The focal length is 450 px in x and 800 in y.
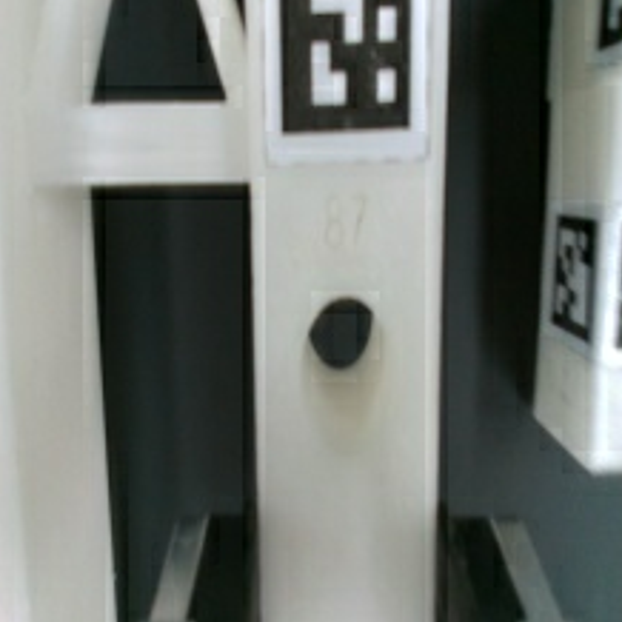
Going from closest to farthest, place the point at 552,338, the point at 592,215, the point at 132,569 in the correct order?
the point at 592,215 < the point at 552,338 < the point at 132,569

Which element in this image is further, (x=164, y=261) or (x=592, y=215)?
(x=164, y=261)

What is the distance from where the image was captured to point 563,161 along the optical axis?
13.8 centimetres

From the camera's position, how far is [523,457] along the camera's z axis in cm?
15.7

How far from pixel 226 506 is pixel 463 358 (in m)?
0.088

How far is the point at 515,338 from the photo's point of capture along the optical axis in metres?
0.153

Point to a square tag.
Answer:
[349,67]

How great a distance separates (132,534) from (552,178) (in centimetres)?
15.9

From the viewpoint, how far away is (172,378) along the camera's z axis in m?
0.158

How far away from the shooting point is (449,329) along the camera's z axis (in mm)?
154

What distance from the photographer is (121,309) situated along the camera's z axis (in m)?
0.157

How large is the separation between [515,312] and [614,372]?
0.109 feet

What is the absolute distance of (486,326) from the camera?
15.3 cm

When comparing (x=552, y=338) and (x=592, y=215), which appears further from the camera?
(x=552, y=338)

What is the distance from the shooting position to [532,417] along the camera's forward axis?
156 mm

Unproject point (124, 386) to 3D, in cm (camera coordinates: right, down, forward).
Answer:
(-6.6, 1.5, 15.9)

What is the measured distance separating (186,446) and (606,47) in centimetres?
14.6

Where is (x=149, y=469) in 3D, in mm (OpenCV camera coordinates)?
(-57, 32, 162)
